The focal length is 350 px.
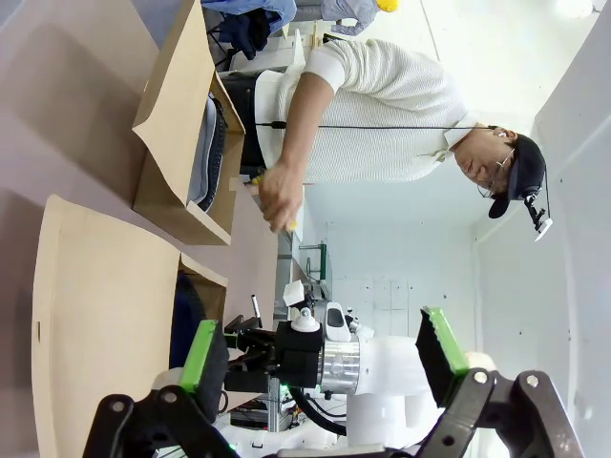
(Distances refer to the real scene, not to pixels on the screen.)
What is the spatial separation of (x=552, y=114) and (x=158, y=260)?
352.3 centimetres

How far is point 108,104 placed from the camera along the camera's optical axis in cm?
36.7

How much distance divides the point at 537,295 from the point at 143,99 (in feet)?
11.61

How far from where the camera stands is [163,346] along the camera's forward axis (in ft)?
1.18

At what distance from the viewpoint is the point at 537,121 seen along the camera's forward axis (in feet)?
9.26

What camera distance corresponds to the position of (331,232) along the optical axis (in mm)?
4516

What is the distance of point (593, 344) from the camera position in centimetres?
186.0

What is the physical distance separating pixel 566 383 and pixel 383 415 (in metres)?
2.77

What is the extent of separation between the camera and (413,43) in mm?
2587

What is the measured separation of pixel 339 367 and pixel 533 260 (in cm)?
334.2

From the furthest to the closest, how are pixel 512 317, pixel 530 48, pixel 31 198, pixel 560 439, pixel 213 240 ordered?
pixel 512 317 → pixel 530 48 → pixel 213 240 → pixel 31 198 → pixel 560 439

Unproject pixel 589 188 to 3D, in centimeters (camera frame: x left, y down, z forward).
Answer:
(-226.4, -36.4, 207.6)

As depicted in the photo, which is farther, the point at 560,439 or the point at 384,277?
the point at 384,277

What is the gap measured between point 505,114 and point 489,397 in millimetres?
3509

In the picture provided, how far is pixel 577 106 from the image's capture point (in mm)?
2138

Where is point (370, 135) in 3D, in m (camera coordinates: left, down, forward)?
(-0.163, -0.246, 0.826)

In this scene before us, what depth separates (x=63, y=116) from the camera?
293mm

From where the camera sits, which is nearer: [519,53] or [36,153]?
[36,153]

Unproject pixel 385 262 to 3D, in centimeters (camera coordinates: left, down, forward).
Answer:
(-101.5, 36.6, 431.2)

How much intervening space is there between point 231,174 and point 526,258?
345.8 cm

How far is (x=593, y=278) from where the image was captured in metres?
1.98

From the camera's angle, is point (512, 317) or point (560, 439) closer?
point (560, 439)

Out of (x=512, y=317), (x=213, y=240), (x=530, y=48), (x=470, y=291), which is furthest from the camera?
(x=470, y=291)
